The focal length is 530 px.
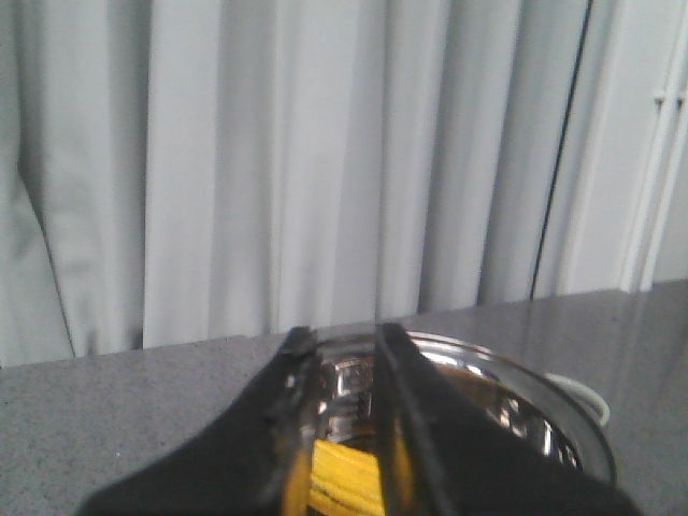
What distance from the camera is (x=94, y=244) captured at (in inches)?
25.28

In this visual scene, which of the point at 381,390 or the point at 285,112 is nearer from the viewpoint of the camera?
the point at 381,390

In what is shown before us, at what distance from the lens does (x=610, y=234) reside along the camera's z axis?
3.065ft

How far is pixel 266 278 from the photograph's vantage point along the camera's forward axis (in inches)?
29.22

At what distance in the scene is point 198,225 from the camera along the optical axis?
2.153 feet

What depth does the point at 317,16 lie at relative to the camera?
637mm

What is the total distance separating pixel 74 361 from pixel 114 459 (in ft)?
0.656

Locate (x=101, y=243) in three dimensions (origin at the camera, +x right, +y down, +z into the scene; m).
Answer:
(-0.292, 0.008, 0.640)

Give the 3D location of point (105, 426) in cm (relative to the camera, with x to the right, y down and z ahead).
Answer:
(-24.1, 19.2, 54.0)

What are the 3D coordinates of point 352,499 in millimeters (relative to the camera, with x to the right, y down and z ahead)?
(5, 172, 349)

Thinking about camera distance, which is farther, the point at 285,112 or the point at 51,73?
the point at 285,112

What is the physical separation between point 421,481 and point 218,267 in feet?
2.124

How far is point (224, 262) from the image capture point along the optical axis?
691 mm

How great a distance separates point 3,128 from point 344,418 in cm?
46.3

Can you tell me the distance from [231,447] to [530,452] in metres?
0.038

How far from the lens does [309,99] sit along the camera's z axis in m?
0.667

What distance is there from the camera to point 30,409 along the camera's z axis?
560mm

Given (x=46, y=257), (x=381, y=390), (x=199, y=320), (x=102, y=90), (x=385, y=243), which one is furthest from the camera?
(x=385, y=243)

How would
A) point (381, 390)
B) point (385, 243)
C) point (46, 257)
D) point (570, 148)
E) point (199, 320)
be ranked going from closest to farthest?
point (381, 390) → point (46, 257) → point (199, 320) → point (385, 243) → point (570, 148)

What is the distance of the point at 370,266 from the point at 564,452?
442mm

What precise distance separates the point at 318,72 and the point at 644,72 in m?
0.546

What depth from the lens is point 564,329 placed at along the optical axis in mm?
806

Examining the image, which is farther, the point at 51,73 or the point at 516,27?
the point at 516,27
